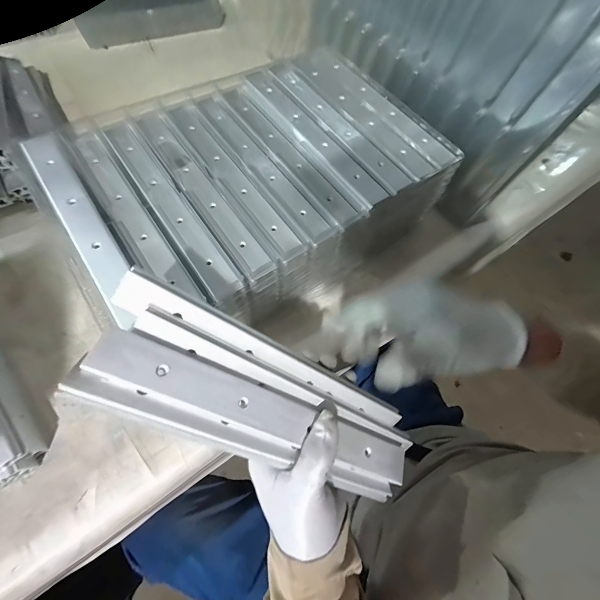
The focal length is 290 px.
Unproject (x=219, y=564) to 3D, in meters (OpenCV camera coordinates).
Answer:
(-0.121, 0.394, 0.434)

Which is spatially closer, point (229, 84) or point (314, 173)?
point (314, 173)

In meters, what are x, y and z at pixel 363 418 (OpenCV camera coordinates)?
(0.058, 0.107, 0.263)

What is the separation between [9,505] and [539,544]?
448 mm

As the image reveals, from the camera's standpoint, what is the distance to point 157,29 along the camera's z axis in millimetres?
563

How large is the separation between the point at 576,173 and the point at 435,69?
0.39 meters

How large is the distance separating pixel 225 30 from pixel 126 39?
187 millimetres

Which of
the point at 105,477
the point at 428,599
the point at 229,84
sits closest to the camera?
the point at 428,599

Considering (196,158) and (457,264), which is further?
(457,264)

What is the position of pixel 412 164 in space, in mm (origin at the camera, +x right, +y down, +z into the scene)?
(137, -165, 356)

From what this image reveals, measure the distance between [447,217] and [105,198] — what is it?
1.565 ft

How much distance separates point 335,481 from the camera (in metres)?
0.24

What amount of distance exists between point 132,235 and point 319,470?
27.1 centimetres

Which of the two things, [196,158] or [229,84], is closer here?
[196,158]

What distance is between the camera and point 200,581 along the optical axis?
0.42 meters

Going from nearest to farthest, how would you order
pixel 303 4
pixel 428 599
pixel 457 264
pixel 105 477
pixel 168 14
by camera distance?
pixel 428 599
pixel 105 477
pixel 457 264
pixel 303 4
pixel 168 14

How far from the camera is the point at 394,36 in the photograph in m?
0.41

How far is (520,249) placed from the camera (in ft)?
4.37

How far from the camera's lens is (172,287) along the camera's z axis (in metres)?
0.21

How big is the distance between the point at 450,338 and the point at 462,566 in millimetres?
185

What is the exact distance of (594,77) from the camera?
11.10 inches

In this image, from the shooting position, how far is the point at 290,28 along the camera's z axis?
1.642 feet

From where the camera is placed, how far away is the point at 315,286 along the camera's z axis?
407mm
